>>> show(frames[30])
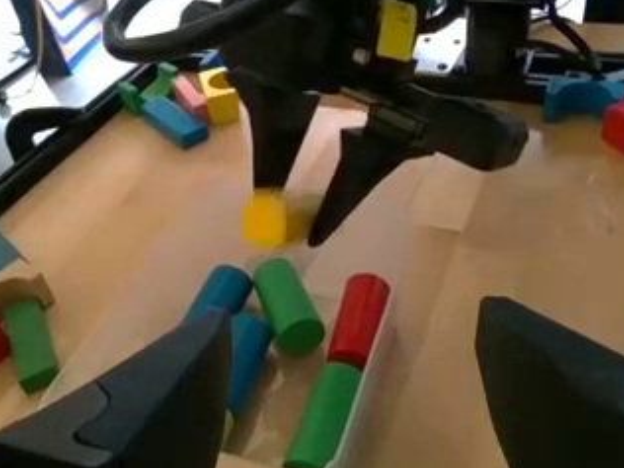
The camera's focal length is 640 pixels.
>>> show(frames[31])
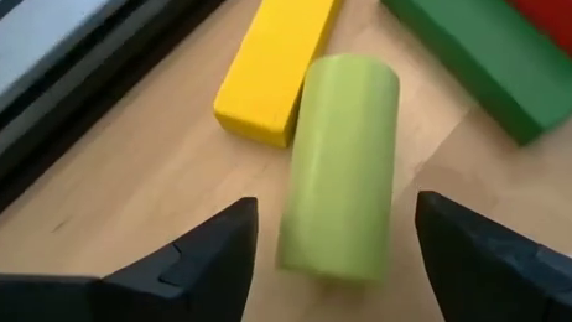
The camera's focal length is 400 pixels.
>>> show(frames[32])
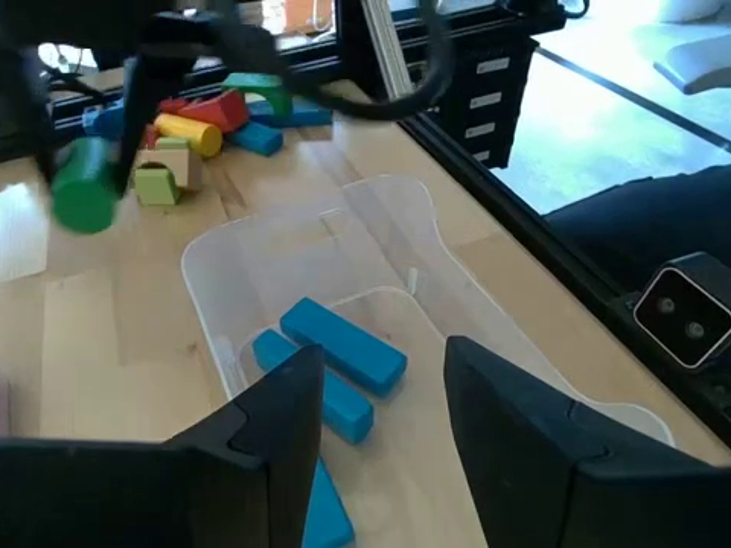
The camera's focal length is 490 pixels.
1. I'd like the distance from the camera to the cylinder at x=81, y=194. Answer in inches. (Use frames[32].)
About 9.1 inches
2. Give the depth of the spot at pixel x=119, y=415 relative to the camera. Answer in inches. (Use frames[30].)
About 2.5 inches
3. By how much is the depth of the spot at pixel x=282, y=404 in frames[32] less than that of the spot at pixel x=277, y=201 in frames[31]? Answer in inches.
2.5 inches
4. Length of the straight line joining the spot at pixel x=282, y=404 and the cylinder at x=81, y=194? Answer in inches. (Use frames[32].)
About 8.5 inches
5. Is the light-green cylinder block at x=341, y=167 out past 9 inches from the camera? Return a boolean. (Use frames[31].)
False
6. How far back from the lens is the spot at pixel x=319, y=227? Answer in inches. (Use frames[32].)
About 14.9 inches
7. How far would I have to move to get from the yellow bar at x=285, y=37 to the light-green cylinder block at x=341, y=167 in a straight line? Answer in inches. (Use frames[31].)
About 2.1 inches
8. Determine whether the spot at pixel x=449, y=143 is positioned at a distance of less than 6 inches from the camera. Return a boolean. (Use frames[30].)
False
